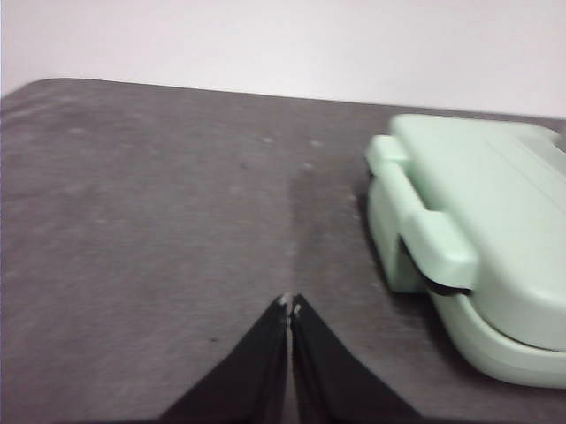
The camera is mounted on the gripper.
**Question:** Along the camera's optical axis, how much farther is the spot at pixel (486, 26) than the spot at pixel (228, 238)? Use m.
**Answer:** 0.31 m

**Question:** need distance the spot at pixel (228, 238) to the spot at pixel (9, 337)
Use m.
**Answer:** 0.16 m

**Question:** Which has the larger distance to the camera, the spot at pixel (9, 337) or the spot at pixel (313, 365)?
**Answer:** the spot at pixel (9, 337)

**Question:** Distance of the spot at pixel (321, 243) from the lens? Use m.
**Answer:** 0.35 m

**Question:** From this vantage point, how far off is the spot at pixel (79, 357)? Use m.
**Answer:** 0.23 m

**Question:** What's the z-distance of the spot at pixel (477, 13) from the camera? Use m.
**Answer:** 0.64 m

